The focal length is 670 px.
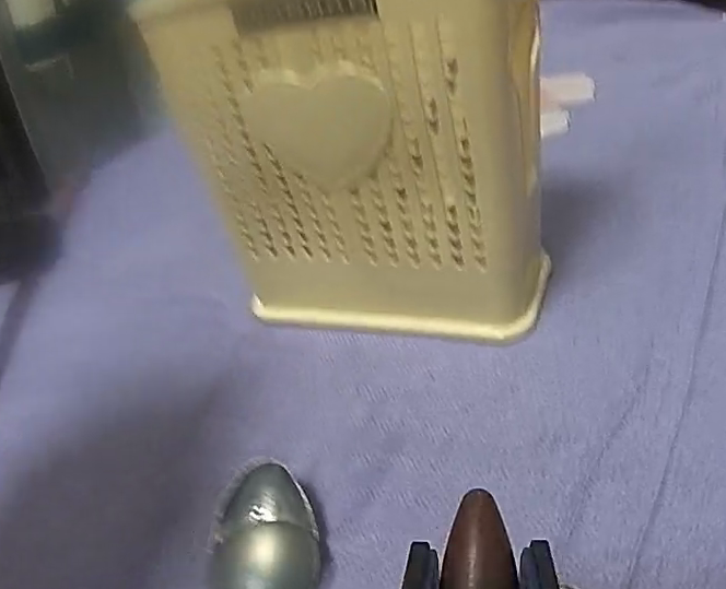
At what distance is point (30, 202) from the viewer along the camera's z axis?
3.260 ft

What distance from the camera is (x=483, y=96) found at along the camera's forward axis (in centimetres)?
20.4

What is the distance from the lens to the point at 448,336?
27.5 centimetres

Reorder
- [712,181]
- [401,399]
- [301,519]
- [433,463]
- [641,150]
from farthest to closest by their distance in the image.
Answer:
1. [641,150]
2. [712,181]
3. [401,399]
4. [433,463]
5. [301,519]

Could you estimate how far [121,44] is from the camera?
106.5 cm

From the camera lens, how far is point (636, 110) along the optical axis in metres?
0.406

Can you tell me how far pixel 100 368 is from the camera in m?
0.318

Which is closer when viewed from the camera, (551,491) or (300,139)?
(551,491)

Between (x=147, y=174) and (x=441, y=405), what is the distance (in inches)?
13.55

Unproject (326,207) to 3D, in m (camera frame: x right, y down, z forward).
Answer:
(-0.015, -0.034, 0.260)

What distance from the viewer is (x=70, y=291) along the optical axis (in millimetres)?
388

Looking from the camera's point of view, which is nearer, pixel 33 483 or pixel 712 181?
pixel 33 483

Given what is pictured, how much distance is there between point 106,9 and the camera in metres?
0.918

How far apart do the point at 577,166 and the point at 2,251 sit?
299mm

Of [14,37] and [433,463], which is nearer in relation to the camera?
[433,463]

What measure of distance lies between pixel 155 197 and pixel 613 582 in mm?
389

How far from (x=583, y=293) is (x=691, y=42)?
33.6 centimetres

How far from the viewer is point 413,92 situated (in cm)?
21.2

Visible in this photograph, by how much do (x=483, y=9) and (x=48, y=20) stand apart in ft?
2.846

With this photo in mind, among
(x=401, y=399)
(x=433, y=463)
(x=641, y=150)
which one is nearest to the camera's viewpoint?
(x=433, y=463)

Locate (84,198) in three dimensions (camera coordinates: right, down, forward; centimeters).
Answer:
(-22.0, -8.0, 49.7)

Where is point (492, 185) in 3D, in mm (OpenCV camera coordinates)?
(43, -38, 226)

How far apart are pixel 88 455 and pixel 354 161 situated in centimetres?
16.8
